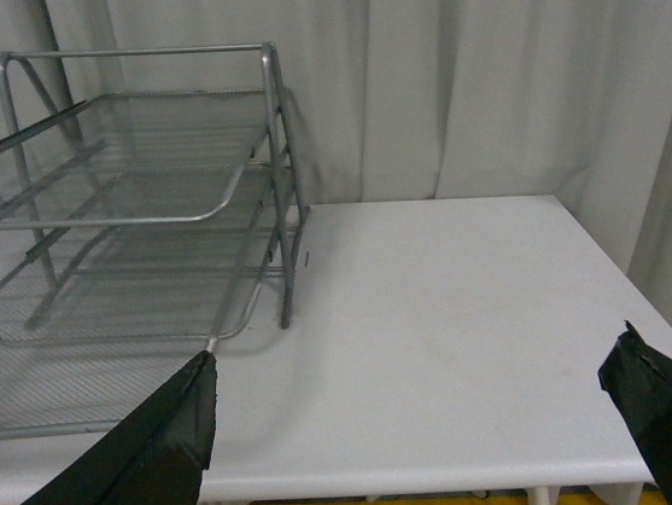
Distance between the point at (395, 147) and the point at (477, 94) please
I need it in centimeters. 13.1 centimeters
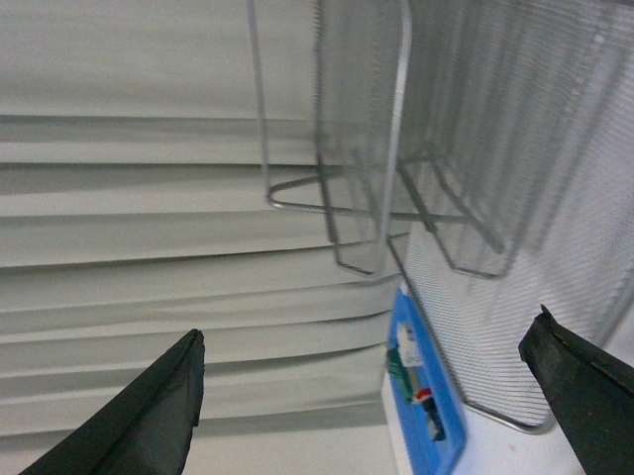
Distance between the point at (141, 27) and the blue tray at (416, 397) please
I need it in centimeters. 70.9 centimeters
